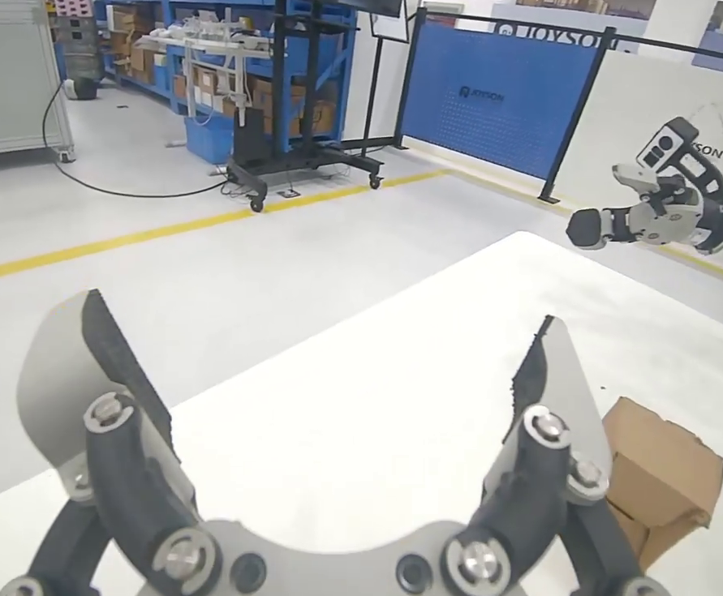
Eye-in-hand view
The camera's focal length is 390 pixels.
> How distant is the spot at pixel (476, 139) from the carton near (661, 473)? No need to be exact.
3.5 meters
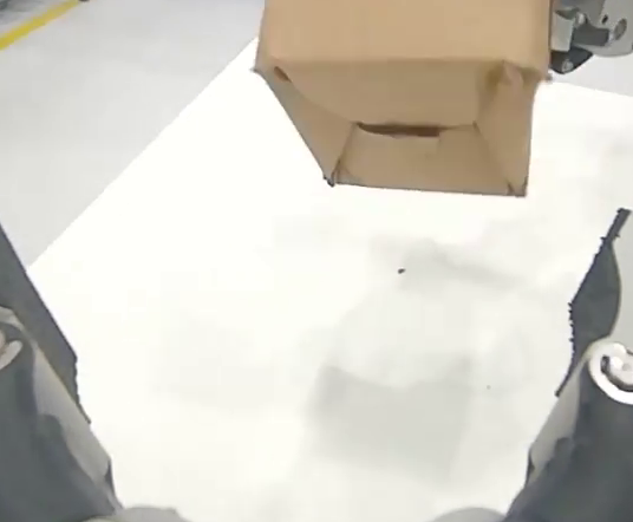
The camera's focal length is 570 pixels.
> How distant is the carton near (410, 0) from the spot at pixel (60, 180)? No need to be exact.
1.5 meters
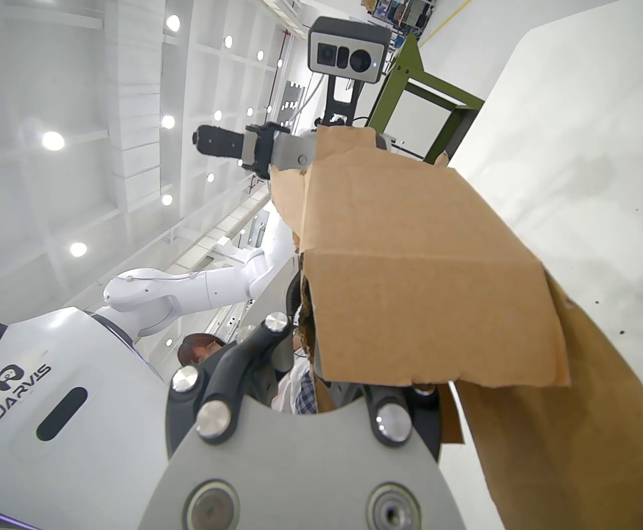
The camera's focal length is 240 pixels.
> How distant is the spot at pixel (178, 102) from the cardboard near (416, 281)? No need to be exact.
5.3 meters
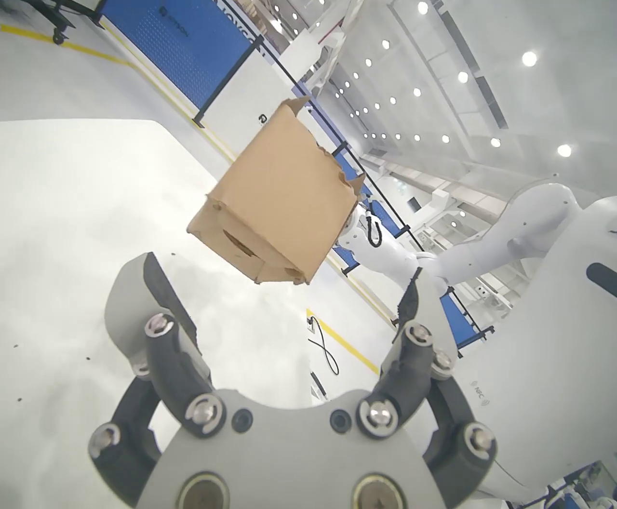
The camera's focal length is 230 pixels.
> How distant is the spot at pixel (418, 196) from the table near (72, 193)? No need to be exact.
6.7 meters
